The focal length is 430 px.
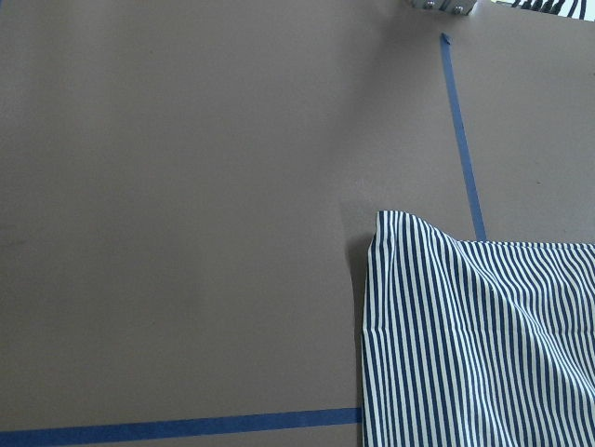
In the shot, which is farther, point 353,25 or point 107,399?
point 353,25

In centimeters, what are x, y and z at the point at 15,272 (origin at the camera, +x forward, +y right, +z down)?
(28.0, -18.4, 3.0)

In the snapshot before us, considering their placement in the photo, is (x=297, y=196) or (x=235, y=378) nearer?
(x=235, y=378)

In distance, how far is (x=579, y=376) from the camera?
1.091 ft

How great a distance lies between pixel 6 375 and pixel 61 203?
0.376 feet

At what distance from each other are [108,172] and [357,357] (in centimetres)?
22.5

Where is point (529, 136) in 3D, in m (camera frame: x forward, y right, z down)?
(0.420, 0.225, -0.087)

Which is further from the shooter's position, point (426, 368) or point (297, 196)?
point (297, 196)

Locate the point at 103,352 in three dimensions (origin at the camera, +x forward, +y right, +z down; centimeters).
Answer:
(27.6, -12.4, 8.1)

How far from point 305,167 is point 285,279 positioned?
0.314ft

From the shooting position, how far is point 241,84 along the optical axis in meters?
0.37

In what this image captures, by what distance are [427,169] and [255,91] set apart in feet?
0.54

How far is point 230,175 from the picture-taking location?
33.6cm

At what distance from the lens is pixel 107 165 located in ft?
1.04

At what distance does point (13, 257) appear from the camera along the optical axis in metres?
0.28

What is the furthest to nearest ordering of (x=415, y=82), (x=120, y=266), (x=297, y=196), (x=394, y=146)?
1. (x=415, y=82)
2. (x=394, y=146)
3. (x=297, y=196)
4. (x=120, y=266)

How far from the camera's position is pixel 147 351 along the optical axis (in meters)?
0.28

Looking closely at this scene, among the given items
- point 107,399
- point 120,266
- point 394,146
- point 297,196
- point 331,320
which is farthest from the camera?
point 394,146

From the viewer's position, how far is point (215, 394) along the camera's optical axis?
11.13 inches

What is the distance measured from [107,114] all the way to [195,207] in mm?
100

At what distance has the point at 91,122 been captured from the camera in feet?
1.07

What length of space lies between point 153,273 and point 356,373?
0.16 meters

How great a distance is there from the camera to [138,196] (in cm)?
31.5
